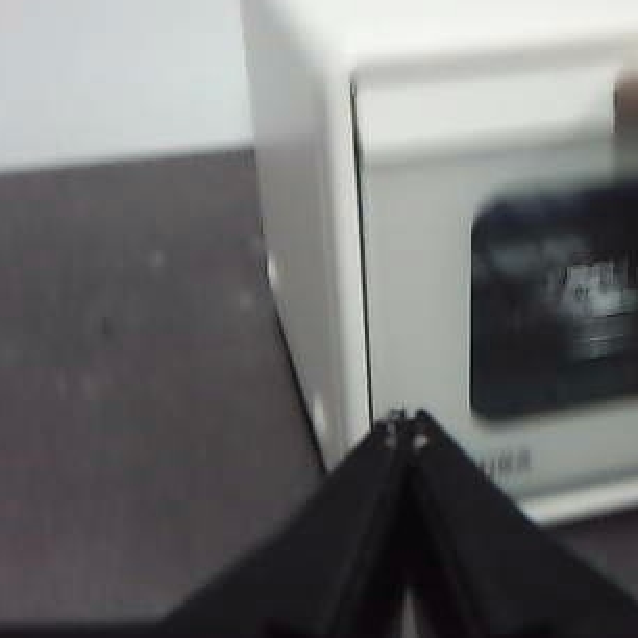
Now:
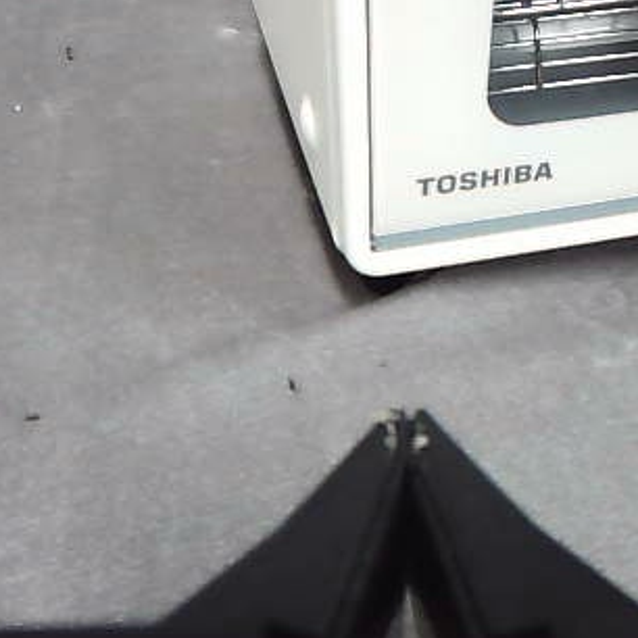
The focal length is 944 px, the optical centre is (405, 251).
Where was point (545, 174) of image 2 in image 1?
[524, 463]
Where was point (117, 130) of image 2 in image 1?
[150, 403]
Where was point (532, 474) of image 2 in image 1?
out of view
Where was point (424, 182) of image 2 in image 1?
hidden
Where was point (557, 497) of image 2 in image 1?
out of view
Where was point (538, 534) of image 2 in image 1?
on the gripper
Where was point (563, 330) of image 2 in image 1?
hidden
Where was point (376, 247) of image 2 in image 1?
hidden
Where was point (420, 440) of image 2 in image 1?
on the gripper
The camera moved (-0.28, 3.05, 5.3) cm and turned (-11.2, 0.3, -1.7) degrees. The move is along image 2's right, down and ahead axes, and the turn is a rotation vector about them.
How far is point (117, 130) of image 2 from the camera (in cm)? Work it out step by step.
In image 1: (150, 403)
Lens distortion: small
With the camera's turn undone = (150, 403) rotated by (11.2, -0.3, 1.7) degrees = (146, 210)
Disparity in y = 210 - 130 = 80 px
Pixels from centre = 210 - 251 = -41 px
Depth = (focal length * move down - pixels from centre * move ahead) / disparity = (944 * 3.05 - (-41) * 5.3) / 80 = (2879.2 - (-217.3)) / 80 = 3096.5 / 80 = 38.7 cm
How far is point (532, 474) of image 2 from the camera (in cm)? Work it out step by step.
In image 1: out of view, so can't triangulate
Depth by eye ≈ 25.1 cm
